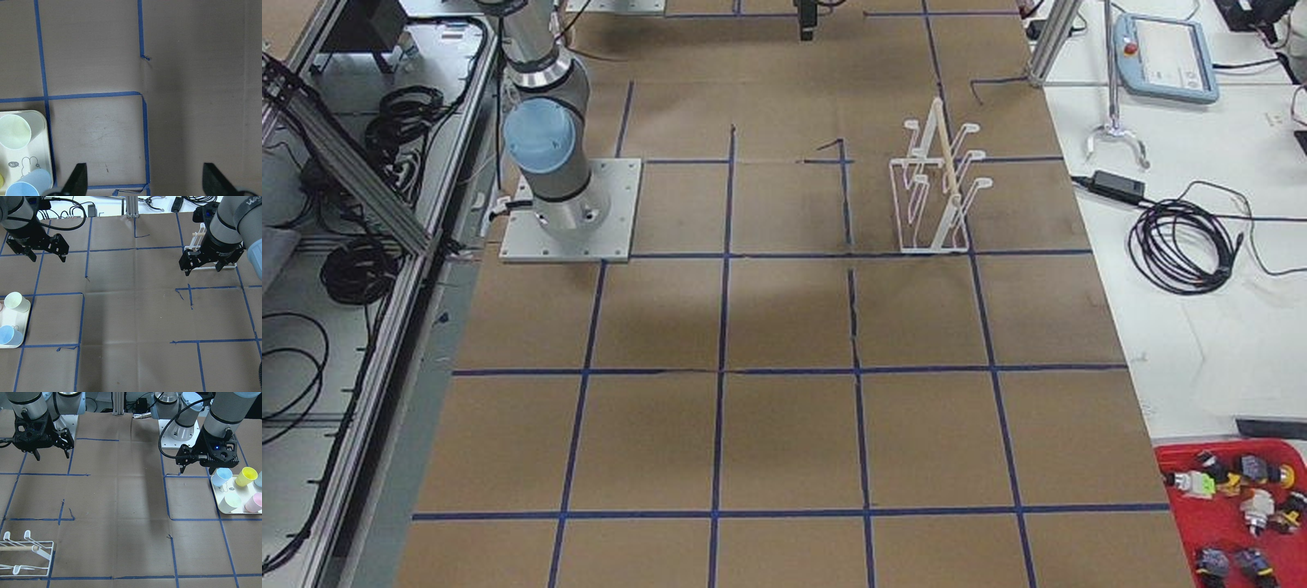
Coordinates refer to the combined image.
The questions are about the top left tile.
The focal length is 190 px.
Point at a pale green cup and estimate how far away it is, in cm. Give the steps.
Position in the image: (14, 131)
Opposite edges: (22, 112), (22, 148)
Size in pixels = 148 - 112 = 36 px
Physical size ≈ 7.6 cm
Depth = focal length · physical size / size in pixels = 190 · 7.6 / 36 = 40.1 cm
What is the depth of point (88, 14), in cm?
43.9
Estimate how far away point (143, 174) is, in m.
0.483
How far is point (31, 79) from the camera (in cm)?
46.1
